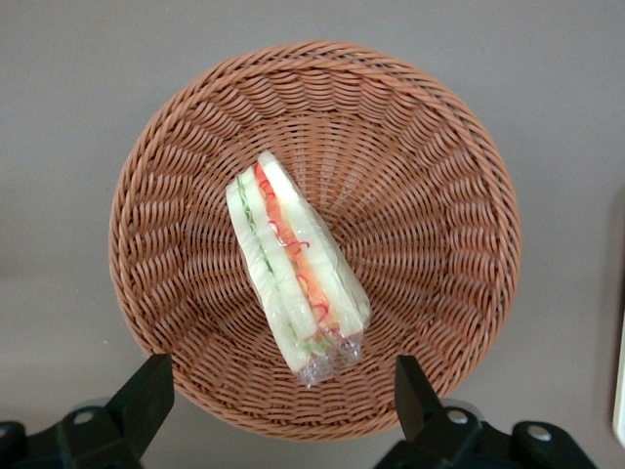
**How far should I advance the hand so its fingertips are level with the sandwich at (x=294, y=269)?
A: 21.8 cm B: 40.2 cm C: 11.9 cm D: 6.4 cm**
D

**what's the in-plane offset to the sandwich at (x=294, y=269) from the tool tip's line
A: right by 0.0 cm, down by 2.5 cm B: right by 0.0 cm, up by 2.5 cm**
B

